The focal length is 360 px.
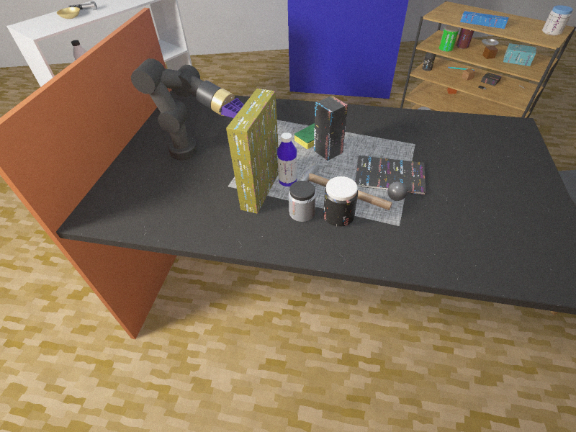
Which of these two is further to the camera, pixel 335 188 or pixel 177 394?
pixel 177 394

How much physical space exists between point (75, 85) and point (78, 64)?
0.205ft

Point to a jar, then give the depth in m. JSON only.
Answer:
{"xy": [302, 201], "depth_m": 0.984}

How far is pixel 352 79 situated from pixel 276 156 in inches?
75.63

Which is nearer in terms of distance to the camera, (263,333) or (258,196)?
(258,196)

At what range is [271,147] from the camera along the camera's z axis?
106.4 cm

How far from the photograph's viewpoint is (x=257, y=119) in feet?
2.977

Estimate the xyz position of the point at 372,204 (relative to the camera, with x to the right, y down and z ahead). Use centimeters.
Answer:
(25.1, -3.5, 107.5)

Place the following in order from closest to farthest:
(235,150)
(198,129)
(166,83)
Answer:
(235,150)
(166,83)
(198,129)

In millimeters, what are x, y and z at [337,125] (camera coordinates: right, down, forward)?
(156, -286, 1147)

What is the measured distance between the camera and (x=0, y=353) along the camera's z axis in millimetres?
1525

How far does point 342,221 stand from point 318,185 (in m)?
0.189

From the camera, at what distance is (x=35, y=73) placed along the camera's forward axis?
4.881 feet

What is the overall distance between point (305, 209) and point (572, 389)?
1282mm

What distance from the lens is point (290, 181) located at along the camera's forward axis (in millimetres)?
1132

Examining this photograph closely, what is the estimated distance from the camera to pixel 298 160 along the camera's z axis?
1236 millimetres

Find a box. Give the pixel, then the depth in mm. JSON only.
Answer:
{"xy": [330, 127], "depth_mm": 1130}

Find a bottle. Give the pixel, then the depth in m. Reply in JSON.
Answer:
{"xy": [286, 161], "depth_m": 1.073}

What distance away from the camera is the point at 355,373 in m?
1.434

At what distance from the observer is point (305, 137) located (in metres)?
1.269
